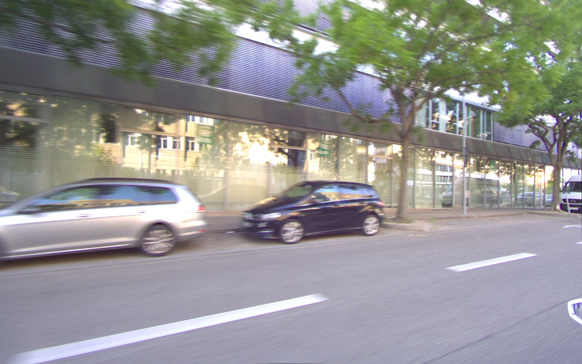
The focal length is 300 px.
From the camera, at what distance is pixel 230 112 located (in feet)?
37.9

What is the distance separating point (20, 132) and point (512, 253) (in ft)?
59.3

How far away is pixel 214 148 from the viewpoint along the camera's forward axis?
38.5 feet

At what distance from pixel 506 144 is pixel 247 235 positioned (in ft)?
61.4

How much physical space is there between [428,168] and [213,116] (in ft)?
43.8

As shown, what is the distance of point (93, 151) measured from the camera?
9507mm

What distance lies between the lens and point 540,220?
1334 cm

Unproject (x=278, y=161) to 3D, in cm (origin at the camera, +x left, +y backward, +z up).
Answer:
(92, -1901, 140)

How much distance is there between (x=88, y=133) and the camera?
9.69 meters

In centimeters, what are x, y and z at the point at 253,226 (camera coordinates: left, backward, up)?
(101, -755, -103)

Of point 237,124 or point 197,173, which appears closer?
point 197,173

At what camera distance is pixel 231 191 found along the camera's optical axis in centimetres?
1195

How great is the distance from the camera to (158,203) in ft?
19.6

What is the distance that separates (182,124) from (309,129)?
5409mm

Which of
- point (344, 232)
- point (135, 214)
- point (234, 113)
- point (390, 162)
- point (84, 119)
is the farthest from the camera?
point (390, 162)

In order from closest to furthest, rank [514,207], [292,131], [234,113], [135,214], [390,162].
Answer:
[135,214], [234,113], [292,131], [390,162], [514,207]

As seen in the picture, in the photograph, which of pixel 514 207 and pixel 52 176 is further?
pixel 514 207

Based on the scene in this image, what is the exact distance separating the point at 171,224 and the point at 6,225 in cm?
247

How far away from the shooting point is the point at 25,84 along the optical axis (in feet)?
28.5

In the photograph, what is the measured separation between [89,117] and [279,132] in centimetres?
722

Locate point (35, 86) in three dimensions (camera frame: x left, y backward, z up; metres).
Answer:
(7.60, -8.81, 2.77)

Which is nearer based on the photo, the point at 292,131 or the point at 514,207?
the point at 292,131

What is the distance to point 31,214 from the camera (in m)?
4.98
